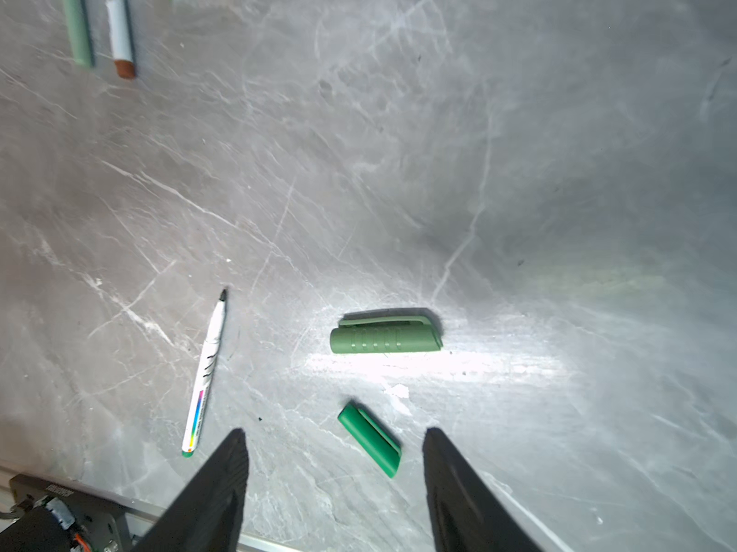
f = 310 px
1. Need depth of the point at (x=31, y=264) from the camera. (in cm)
The camera sees the point at (x=31, y=264) at a depth of 25.5 cm.
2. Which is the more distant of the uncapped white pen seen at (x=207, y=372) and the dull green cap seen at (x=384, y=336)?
Out of the uncapped white pen seen at (x=207, y=372) and the dull green cap seen at (x=384, y=336), the one further from the camera is the uncapped white pen.
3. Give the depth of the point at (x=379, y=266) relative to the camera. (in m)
The estimated depth of the point at (x=379, y=266) from the camera is 0.166 m.
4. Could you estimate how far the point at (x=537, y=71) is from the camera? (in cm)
In this image, the depth of the point at (x=537, y=71) is roughly 13.2 cm.
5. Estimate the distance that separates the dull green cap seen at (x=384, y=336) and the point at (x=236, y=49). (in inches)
Measured point to point, the dull green cap seen at (x=384, y=336) and the point at (x=236, y=49) are 6.6 in apart.
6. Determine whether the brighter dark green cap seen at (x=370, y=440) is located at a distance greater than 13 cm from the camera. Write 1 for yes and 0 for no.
1
